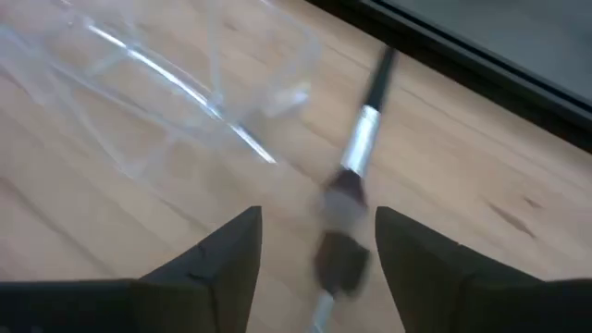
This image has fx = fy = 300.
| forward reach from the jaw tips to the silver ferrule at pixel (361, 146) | 75 millimeters |
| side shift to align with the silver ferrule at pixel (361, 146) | 29 millimeters to the right |
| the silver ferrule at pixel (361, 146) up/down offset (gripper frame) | 6 millimeters up |
